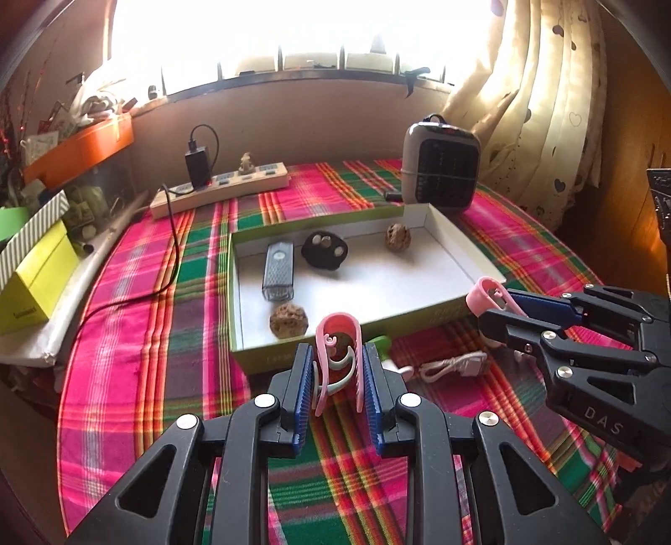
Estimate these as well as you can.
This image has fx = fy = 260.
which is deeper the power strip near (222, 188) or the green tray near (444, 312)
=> I'd go with the power strip.
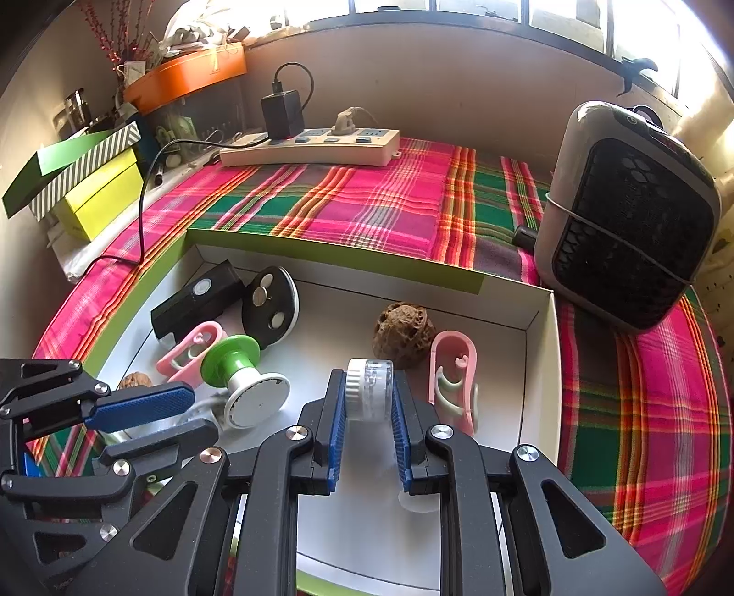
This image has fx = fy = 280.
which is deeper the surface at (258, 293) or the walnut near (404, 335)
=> I'd go with the surface at (258, 293).
